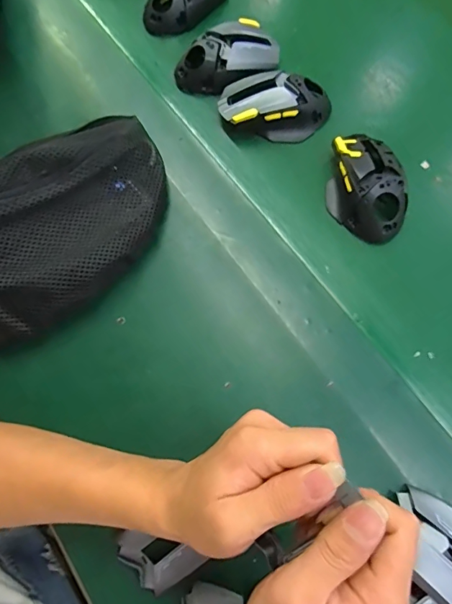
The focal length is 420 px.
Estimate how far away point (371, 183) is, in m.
0.40
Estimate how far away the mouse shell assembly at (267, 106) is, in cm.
45.0
